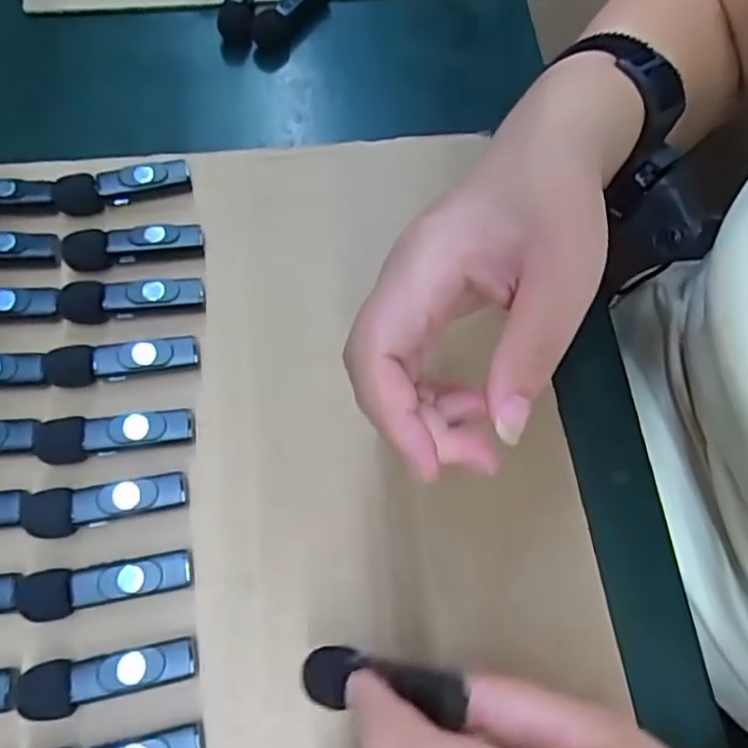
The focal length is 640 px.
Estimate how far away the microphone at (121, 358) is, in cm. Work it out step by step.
Opposite edges: (43, 369), (199, 351)
True size parallel to the image plane ≈ 7.1 cm
Apparent size = √((199 − 43)² + (369 − 351)²) = 157 px
Distance from the camera = focal length × true size ÷ apparent size = 640 × 7.1 ÷ 157 = 28.9 cm
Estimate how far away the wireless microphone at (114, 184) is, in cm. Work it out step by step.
Opposite edges: (52, 199), (190, 177)
True size parallel to the image plane ≈ 7.1 cm
Apparent size = √((190 − 52)² + (199 − 177)²) = 140 px
Distance from the camera = focal length × true size ÷ apparent size = 640 × 7.1 ÷ 140 = 32.5 cm
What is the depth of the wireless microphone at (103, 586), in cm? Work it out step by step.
Opposite edges: (14, 601), (192, 574)
True size parallel to the image plane ≈ 7.2 cm
Apparent size = √((192 − 14)² + (601 − 574)²) = 180 px
Distance from the camera = focal length × true size ÷ apparent size = 640 × 7.2 ÷ 180 = 25.6 cm
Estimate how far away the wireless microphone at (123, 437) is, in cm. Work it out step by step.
Opposite edges: (33, 444), (195, 428)
True size parallel to the image plane ≈ 7.1 cm
Apparent size = √((195 − 33)² + (444 − 428)²) = 163 px
Distance from the camera = focal length × true size ÷ apparent size = 640 × 7.1 ÷ 163 = 27.9 cm
